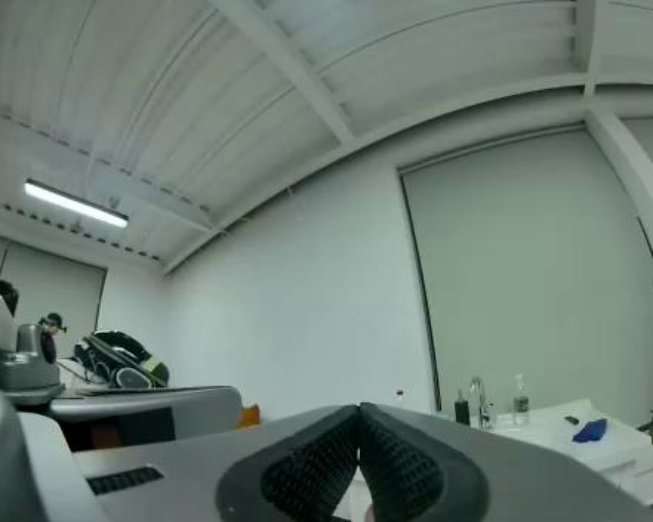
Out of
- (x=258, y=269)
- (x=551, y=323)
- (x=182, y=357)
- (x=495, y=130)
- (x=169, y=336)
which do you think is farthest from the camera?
(x=169, y=336)

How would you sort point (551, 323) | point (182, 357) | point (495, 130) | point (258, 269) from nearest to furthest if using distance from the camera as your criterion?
point (551, 323) → point (495, 130) → point (258, 269) → point (182, 357)

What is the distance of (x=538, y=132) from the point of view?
3.906 ft

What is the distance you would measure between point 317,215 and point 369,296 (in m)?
0.893

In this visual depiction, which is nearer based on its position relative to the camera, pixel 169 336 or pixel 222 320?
pixel 222 320

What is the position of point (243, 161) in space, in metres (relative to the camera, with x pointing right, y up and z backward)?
(-0.798, 0.954, -2.070)

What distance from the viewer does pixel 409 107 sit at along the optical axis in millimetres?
1567

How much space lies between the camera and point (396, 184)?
1575 millimetres

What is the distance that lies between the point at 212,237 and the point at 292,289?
190.3 cm

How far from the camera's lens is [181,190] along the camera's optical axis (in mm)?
2297

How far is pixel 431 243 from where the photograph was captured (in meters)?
1.427

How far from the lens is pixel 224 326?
2256mm

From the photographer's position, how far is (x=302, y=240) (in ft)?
6.329

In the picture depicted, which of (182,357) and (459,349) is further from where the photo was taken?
(182,357)

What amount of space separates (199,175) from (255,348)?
1802 millimetres

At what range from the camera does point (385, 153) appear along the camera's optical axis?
1725mm

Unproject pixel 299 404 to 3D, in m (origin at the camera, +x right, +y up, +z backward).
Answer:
(-0.217, -1.024, -1.419)

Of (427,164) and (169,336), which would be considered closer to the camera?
(427,164)

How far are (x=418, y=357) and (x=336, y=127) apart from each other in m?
1.690

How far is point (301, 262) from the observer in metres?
1.854

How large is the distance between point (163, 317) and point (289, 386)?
3175 mm

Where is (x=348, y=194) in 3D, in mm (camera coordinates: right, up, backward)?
(173, 544, -1803)

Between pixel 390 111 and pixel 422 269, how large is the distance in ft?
4.283
